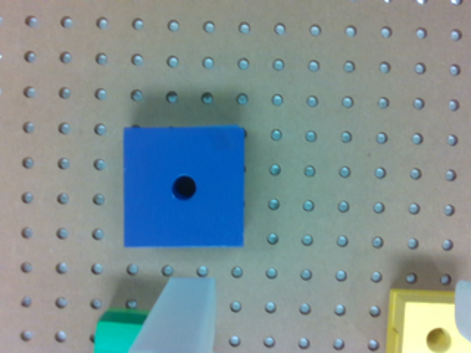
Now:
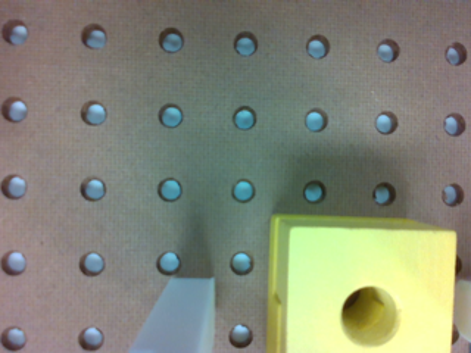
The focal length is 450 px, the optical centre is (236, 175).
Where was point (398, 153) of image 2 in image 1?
[453, 260]
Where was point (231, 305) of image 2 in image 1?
[369, 331]
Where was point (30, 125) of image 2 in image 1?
[279, 245]
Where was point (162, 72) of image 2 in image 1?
[338, 221]
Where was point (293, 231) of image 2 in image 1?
[407, 304]
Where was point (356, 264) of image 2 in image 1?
[434, 318]
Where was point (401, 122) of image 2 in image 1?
[454, 244]
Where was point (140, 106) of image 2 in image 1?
[328, 236]
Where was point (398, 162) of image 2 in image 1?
[453, 264]
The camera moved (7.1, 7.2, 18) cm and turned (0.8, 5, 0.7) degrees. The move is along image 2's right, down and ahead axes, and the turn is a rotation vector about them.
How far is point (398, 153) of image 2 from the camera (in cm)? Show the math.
In image 1: (453, 260)
Lens distortion: small
Corrected for the turn = (453, 260) rotated by (-0.8, -5, -0.7) degrees = (408, 261)
Disparity in y = 261 - 153 = 108 px
Pixels from centre = 261 - 175 = 86 px
Depth = (focal length × move down - pixels from centre × move ahead) / disparity = (450 × 7.2 - 86 × 18) / 108 = (3240 - 1548) / 108 = 1692 / 108 = 15.7 cm
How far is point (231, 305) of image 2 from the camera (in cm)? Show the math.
In image 1: (369, 331)
Lens distortion: small
Corrected for the turn = (369, 331) rotated by (-0.8, -5, -0.7) degrees = (330, 333)
Disparity in x = 330 - 231 = 99 px
Pixels from centre = 330 - 236 = 94 px
Depth = (focal length × move right - pixels from centre × move ahead) / disparity = (450 × 7.1 - 94 × 18) / 99 = (3195 - 1692) / 99 = 1503 / 99 = 15.2 cm
